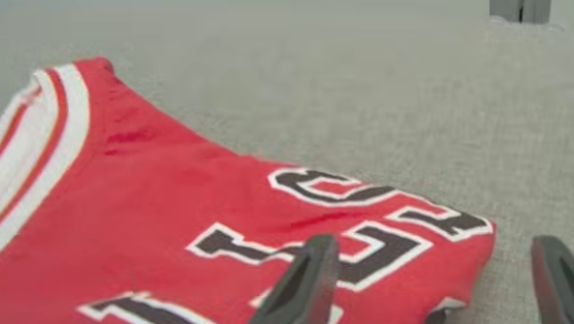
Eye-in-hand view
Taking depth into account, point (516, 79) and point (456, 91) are 0.034 metres apart.
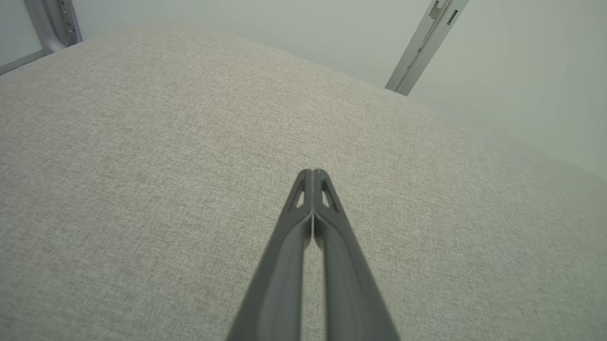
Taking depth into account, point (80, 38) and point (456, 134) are 1.052 metres apart.
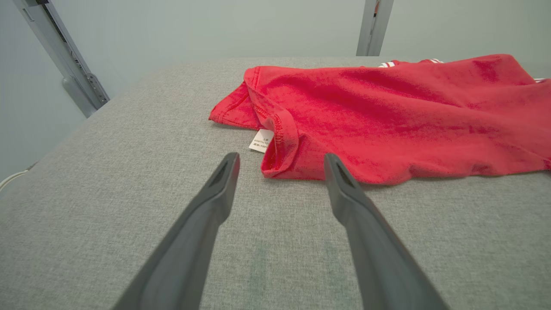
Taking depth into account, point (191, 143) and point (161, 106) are 0.110 metres apart.
